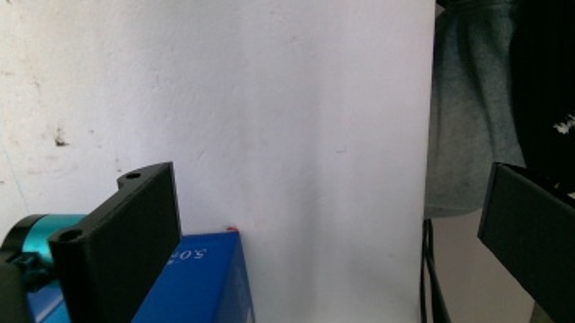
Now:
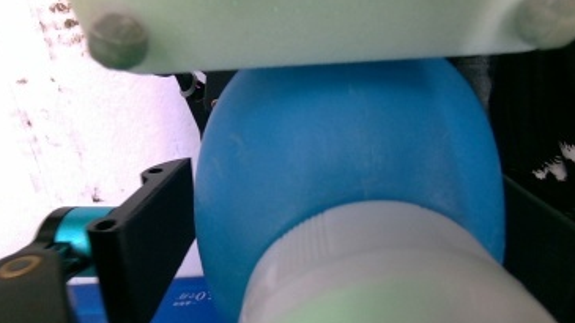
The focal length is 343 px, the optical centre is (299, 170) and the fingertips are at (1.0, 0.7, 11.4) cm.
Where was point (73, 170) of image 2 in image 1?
[30, 106]
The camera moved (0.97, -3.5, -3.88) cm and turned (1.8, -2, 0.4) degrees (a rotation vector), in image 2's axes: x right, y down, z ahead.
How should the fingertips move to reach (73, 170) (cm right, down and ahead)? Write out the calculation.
Match in image 1: (30, 106)
Lens distortion: small
Without the rotation = (30, 106) rotated by (-1.8, 2, -0.4) degrees = (50, 120)
Parallax in y = 120 - 170 = -50 px
Pixels from centre = 120 - 170 = -50 px
Depth = (focal length * move down - pixels from centre * move ahead) / parallax = (343 * (-3.5) - (-50) * (-3.88)) / (-50) = (-1200.5 - 194) / (-50) = -1394.5 / (-50) = 27.9 cm
Right of the camera ≈ -18.6 cm
Down from the camera ≈ 0.0 cm
Offset = (right, down, depth) - fingertips = (-18.6, 0.0, 27.9) - (1.0, 0.7, 11.4) = (-19.6, -0.7, 16.5) cm
Between the fingers? no
